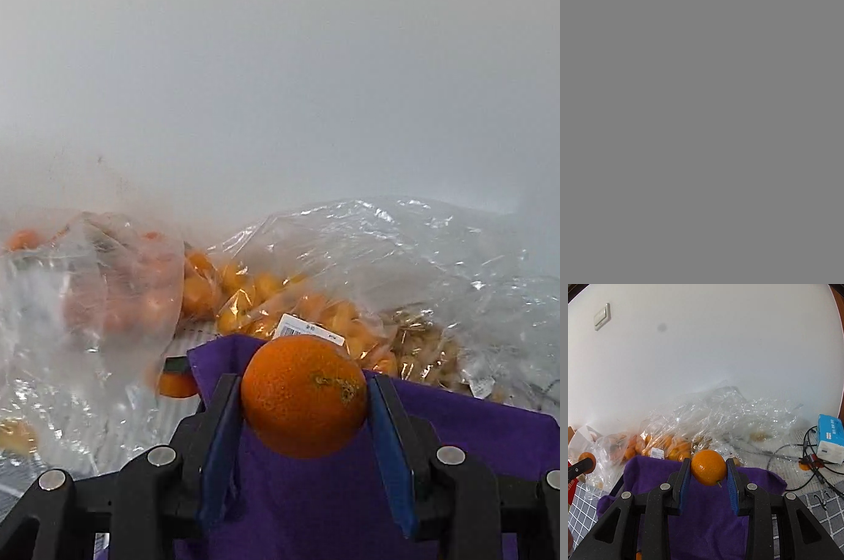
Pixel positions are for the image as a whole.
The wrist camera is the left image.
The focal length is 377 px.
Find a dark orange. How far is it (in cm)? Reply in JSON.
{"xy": [303, 406], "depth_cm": 9.9}
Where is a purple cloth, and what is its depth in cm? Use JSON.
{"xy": [311, 531], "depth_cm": 20.5}
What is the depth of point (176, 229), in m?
0.37
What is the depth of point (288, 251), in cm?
32.4
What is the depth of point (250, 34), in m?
0.27
